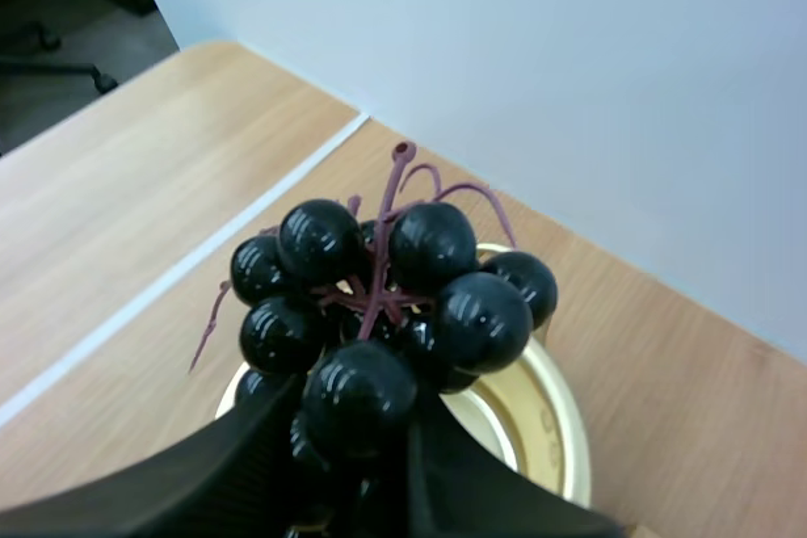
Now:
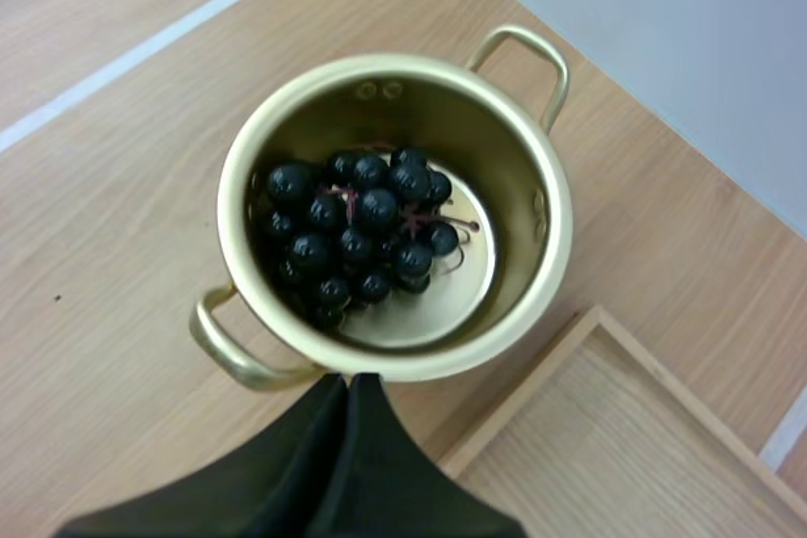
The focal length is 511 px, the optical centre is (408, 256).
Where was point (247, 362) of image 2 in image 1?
out of view
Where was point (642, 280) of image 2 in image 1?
[689, 475]
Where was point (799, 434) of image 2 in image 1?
out of view
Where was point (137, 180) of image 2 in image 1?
[138, 432]
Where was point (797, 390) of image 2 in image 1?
out of view
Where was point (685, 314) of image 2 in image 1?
[752, 513]
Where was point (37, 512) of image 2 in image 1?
out of view
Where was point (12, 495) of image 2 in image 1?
out of view
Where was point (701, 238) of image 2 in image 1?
[745, 413]
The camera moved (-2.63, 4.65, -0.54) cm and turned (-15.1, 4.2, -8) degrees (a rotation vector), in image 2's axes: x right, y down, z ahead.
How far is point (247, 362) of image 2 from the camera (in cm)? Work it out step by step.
Same point in image 1: out of view, so can't triangulate
Depth by eye ≈ 18.9 cm
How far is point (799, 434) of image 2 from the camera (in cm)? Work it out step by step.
Same point in image 1: out of view, so can't triangulate
Depth by eye ≈ 28.8 cm
